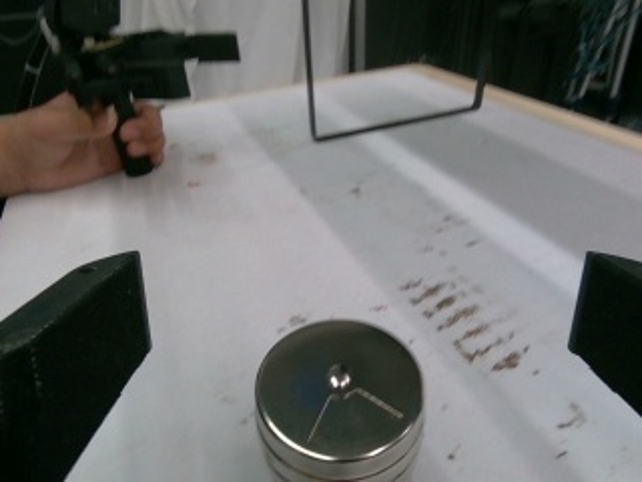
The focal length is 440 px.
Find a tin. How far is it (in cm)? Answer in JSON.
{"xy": [340, 400], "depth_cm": 9.9}
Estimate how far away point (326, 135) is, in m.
0.44
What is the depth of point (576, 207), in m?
0.31
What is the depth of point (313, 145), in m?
0.43
